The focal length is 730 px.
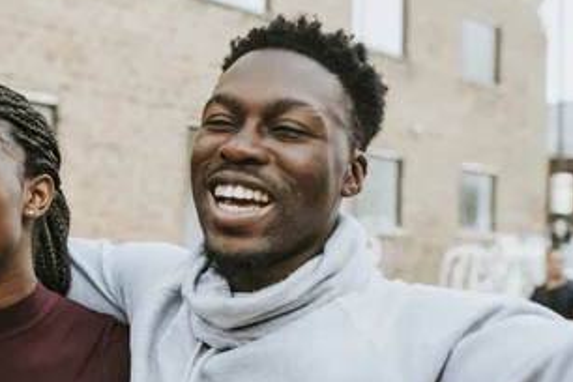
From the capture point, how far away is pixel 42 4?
837cm

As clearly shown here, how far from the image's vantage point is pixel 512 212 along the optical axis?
16.2 meters

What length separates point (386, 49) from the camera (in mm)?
13452

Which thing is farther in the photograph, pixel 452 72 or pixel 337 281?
pixel 452 72

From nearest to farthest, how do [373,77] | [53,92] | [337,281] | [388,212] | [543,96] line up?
[337,281] → [373,77] → [53,92] → [388,212] → [543,96]

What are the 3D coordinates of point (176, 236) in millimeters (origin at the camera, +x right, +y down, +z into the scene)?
(-1450, 607, 9596)

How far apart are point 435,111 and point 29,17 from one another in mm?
8242

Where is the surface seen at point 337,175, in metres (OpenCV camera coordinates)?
(0.10, -0.03, 1.51)

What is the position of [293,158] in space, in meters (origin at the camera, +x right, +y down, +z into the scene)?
(0.01, -0.06, 1.44)

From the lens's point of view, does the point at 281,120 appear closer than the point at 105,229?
Yes

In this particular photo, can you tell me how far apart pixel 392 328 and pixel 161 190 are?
8.40m

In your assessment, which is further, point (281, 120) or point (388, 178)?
point (388, 178)

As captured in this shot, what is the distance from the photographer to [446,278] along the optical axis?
14.1 m

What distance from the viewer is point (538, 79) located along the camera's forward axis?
56.2 ft

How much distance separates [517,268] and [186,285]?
1550cm

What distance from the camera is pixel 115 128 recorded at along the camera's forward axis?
8990 mm

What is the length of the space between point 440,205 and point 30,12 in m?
8.57

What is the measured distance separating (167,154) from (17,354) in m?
8.11

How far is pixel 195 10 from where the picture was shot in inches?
396

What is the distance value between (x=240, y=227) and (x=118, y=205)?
7.81m

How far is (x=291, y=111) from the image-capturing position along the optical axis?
4.78 ft

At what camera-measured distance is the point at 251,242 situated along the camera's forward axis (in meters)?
1.42

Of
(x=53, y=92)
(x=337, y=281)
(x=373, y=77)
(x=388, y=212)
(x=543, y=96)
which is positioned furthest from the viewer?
(x=543, y=96)
